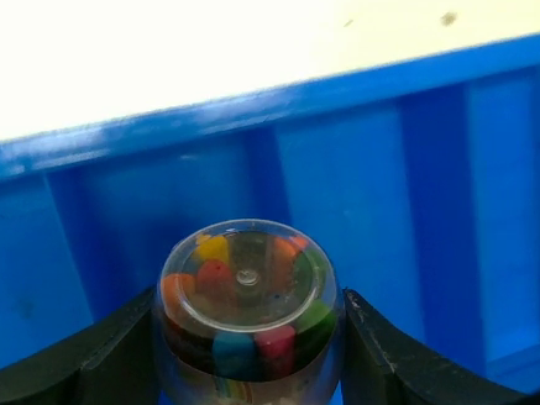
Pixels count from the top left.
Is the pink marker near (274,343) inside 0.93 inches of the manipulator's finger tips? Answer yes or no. No.
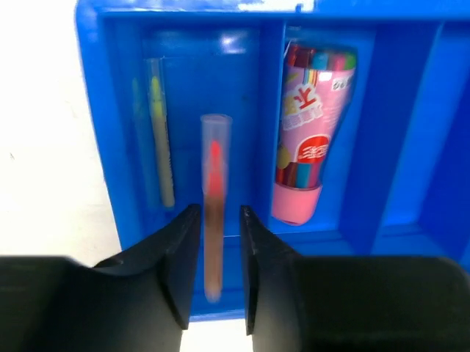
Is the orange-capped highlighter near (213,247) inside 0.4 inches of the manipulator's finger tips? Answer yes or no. No.
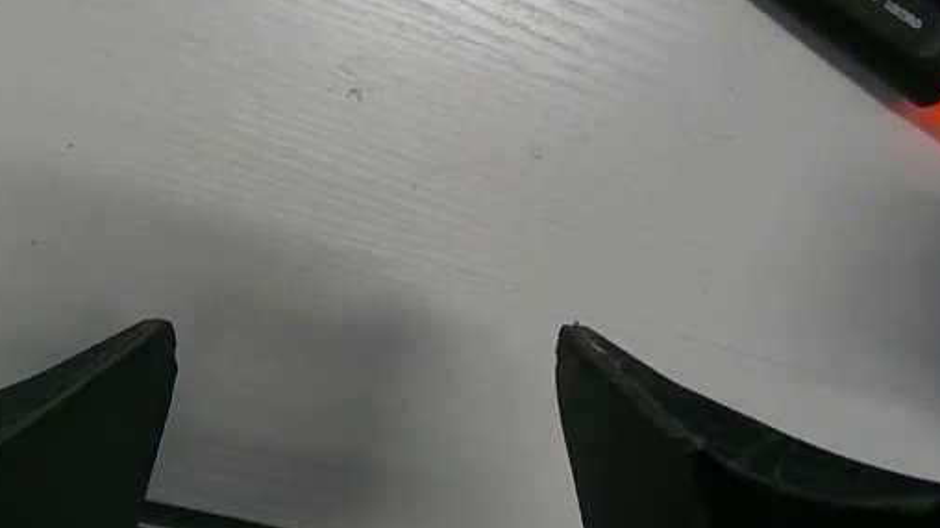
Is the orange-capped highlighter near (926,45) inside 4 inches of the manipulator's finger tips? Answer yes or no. No.
